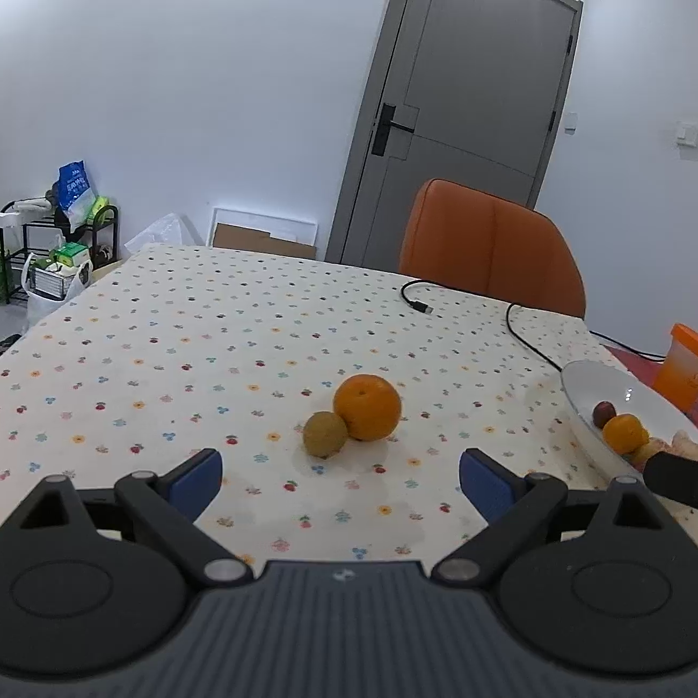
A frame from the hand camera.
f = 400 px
Question: Which is more compact in actual size, the small brownish-yellow fruit near (324, 435) or the orange near (366, 401)?
Answer: small brownish-yellow fruit

Question: The spot occupied by the small brownish-yellow fruit near (324, 435) is where the orange near (366, 401) needs to end up; what move in the camera's left/right, up/down and forward/back directions gets it there? In centimeters, please. Use signs: + is right and up and forward.
Answer: (-2.4, -1.8, -1.3)

